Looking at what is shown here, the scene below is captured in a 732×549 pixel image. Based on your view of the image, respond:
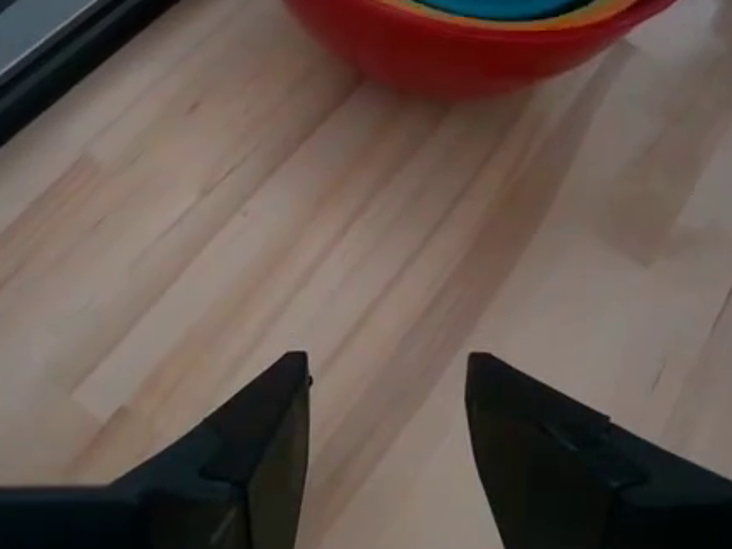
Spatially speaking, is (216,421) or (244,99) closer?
(216,421)

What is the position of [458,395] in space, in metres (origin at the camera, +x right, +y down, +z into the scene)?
(0.048, 0.063, 0.287)

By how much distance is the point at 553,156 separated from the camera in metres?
0.352

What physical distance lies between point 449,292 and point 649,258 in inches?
5.02

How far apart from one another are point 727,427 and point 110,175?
369 mm

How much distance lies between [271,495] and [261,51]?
33.7 cm

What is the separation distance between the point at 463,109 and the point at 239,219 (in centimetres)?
16.1

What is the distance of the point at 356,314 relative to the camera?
0.296m

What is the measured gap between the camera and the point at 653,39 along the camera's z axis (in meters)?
0.404

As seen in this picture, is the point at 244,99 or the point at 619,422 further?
the point at 244,99

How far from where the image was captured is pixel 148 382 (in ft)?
0.880

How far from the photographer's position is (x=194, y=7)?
1.183 ft

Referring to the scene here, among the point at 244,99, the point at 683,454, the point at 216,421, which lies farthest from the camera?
the point at 244,99

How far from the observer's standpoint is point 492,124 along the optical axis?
14.02 inches

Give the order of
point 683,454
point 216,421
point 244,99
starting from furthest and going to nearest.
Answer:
point 244,99, point 683,454, point 216,421

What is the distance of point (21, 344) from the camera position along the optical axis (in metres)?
0.267

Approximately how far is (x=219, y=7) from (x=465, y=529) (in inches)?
13.73

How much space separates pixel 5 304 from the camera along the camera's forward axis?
273 mm

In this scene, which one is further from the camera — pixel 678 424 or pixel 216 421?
pixel 678 424

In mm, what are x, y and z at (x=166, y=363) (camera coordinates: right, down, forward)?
(-101, 45, 273)

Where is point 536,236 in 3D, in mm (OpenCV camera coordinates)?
(100, -22, 329)

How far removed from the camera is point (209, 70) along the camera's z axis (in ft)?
1.128

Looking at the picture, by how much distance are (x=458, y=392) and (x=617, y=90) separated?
243 mm
